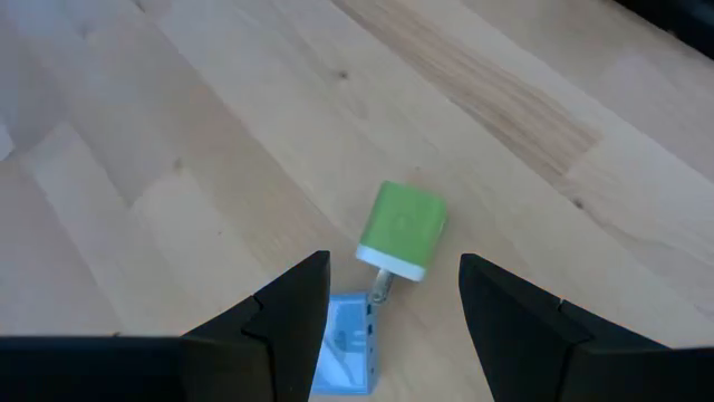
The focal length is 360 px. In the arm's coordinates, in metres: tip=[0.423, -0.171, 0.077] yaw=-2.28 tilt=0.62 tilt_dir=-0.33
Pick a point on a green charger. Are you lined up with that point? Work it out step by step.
Green charger: pixel (403, 230)
Where the gripper would land if it went straight down: (413, 273)
Gap right in the image ≈ -0.004 m
Gap up in the image ≈ 0.019 m
Image right, in the arm's axes = (cos(yaw), sin(yaw)) = (cos(-2.28), sin(-2.28)) = (-0.651, -0.759)
Image up, in the arm's axes = (-sin(yaw), cos(yaw)) = (0.759, -0.651)
Move = gap right × image right + gap up × image up = -0.004 × (-0.651, -0.759) + 0.019 × (0.759, -0.651) = (0.017, -0.009) m
Target = tip + move = (0.423, -0.171) + (0.017, -0.009) = (0.440, -0.180) m
Distance to move = √(0.017² + (-0.009)²) = 0.019 m
Lined up (within 0.02 m)? 0.019 < 0.02, so yes
